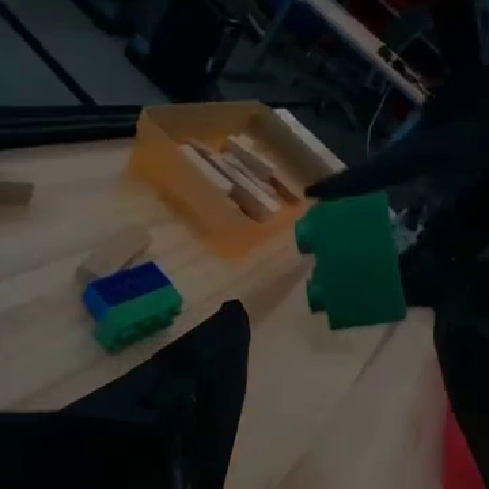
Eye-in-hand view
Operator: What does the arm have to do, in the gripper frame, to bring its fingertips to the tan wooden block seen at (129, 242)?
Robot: 6.8 inches to the left / 3.0 inches down / 11.0 inches forward
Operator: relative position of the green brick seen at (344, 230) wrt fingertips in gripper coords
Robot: 0.0 inches to the left / 0.9 inches up / 0.2 inches forward
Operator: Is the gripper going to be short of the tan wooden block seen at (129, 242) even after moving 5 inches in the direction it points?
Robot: yes
